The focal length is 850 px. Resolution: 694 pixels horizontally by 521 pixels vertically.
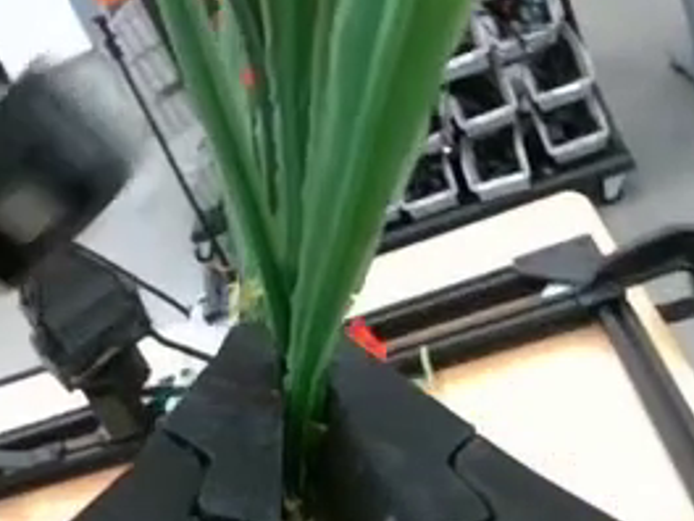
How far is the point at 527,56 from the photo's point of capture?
2168mm

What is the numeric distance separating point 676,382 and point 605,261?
0.10 meters

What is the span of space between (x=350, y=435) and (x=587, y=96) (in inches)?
88.92

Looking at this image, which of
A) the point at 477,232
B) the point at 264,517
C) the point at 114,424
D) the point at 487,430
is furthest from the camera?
the point at 477,232

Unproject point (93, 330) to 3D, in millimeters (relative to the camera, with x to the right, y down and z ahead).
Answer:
(-189, 52, 614)

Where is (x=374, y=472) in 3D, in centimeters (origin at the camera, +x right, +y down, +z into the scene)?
(0.2, 1.7, 7.2)

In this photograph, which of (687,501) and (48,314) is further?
(48,314)

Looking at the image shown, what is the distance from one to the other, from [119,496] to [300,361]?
0.109ft

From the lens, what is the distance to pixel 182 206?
131.00 inches

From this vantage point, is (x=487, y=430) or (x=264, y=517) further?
(x=487, y=430)

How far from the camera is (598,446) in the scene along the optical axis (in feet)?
1.72

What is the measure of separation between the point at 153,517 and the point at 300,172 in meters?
0.04

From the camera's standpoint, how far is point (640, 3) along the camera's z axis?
10.925 feet

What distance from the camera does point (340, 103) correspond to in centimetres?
8.6

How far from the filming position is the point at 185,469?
6.7 cm

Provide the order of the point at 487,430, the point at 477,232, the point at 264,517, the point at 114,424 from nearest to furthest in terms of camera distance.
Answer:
the point at 264,517
the point at 487,430
the point at 114,424
the point at 477,232

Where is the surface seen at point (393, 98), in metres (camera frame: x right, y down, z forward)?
(0.004, -0.016, 0.085)

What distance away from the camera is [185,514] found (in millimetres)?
60

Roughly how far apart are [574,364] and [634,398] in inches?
2.02

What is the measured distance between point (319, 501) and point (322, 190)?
3.2cm

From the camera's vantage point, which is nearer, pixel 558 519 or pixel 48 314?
pixel 558 519

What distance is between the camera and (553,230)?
0.72 metres

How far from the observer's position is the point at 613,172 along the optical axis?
7.391 ft
